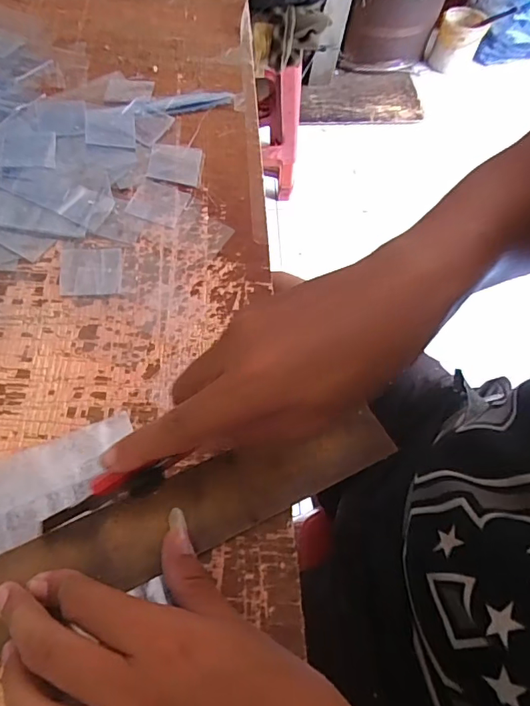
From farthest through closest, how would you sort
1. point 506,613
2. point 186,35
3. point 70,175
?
point 186,35
point 70,175
point 506,613

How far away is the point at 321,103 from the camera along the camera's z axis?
2.11m

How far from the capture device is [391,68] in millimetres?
2261

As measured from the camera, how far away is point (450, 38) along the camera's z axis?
2264 millimetres

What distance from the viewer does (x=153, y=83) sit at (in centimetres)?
49.8

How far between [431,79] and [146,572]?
8.562 feet

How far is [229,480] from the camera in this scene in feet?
0.96

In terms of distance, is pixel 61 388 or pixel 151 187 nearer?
pixel 61 388

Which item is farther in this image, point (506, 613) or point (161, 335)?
point (161, 335)

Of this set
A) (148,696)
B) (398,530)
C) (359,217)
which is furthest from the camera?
(359,217)

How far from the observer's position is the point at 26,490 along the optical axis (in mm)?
270

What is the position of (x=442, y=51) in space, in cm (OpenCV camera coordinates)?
(76.7, -135.6, 227.7)

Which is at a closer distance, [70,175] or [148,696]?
[148,696]

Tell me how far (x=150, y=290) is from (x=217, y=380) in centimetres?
15.8

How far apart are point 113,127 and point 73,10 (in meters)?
0.25

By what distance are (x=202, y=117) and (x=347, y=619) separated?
48.7 cm

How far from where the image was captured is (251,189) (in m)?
0.44

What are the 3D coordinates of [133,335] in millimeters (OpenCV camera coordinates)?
(-100, -12, 341)

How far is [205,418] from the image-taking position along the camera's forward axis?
8.94 inches

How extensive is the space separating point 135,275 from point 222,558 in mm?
216

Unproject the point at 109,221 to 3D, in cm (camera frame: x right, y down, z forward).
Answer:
(-13.4, -11.1, 38.9)

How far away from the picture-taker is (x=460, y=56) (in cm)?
229.7

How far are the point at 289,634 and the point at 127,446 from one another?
136 mm
